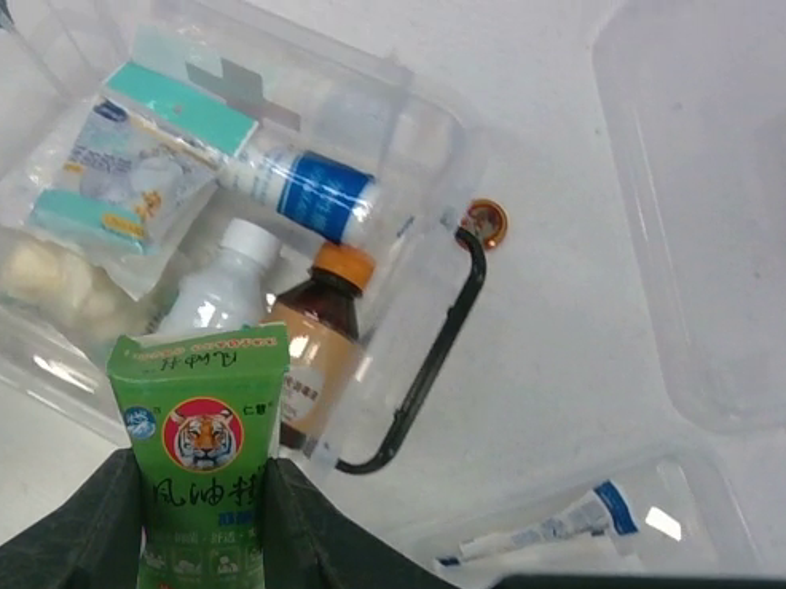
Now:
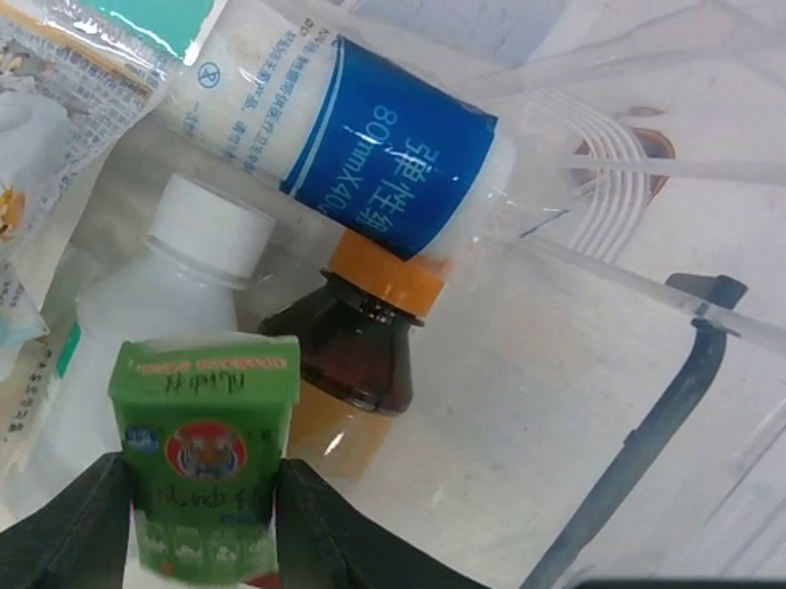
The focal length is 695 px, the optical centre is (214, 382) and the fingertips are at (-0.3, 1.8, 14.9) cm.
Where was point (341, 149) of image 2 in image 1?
[299, 187]
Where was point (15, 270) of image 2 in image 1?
[155, 232]
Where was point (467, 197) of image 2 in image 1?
[356, 203]
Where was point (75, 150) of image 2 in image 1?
[185, 185]
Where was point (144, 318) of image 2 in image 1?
[213, 285]
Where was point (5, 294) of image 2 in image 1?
[149, 234]
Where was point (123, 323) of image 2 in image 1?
[202, 288]
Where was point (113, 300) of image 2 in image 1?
[199, 274]
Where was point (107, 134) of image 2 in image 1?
[199, 182]
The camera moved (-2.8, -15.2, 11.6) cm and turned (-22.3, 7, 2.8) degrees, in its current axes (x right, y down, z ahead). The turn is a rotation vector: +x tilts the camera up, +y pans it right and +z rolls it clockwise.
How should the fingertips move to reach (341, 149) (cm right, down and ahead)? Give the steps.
Match in image 1: (299, 187)
Lens distortion: small
Without the rotation = (299, 187) rotated by (22.3, -7, -2.8) degrees = (203, -160)
Disparity in y = -160 - 149 = -309 px
Pixels from centre = -160 - 382 = -542 px
Depth = (focal length * move down - pixels from centre * move ahead) / disparity = (695 * (-15.2) - (-542) * 11.6) / (-309) = (-10564 - (-6287.2)) / (-309) = -4276.8 / (-309) = 13.8 cm
Right of the camera = (x - centre x) * depth / focal length = (341 - 214) * 13.8 / 695 = 2.5 cm
Down from the camera = (y - centre y) * depth / focal length = (149 - 382) * 13.8 / 695 = -4.6 cm
From the fingertips = (right, down, depth) - fingertips = (2.5, -4.6, 13.8) - (-0.3, 1.8, 14.9) = (2.8, -6.4, -1.1) cm
Between the fingers? no
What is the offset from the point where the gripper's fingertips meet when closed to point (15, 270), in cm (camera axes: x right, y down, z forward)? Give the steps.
Match in image 1: (155, 232)
Lens distortion: small
Without the rotation = (155, 232) rotated by (22.3, -7, -2.8) degrees = (31, -96)
Disparity in y = -96 - 270 = -366 px
Pixels from centre = -96 - 382 = -478 px
Depth = (focal length * move down - pixels from centre * move ahead) / disparity = (695 * (-15.2) - (-478) * 11.6) / (-366) = (-10564 - (-5544.8)) / (-366) = -5019.2 / (-366) = 13.7 cm
Right of the camera = (x - centre x) * depth / focal length = (15 - 214) * 13.7 / 695 = -3.9 cm
Down from the camera = (y - centre y) * depth / focal length = (270 - 382) * 13.7 / 695 = -2.2 cm
From the fingertips = (right, down, depth) - fingertips = (-3.9, -2.2, 13.7) - (-0.3, 1.8, 14.9) = (-3.6, -4.0, -1.2) cm
Between the fingers? no
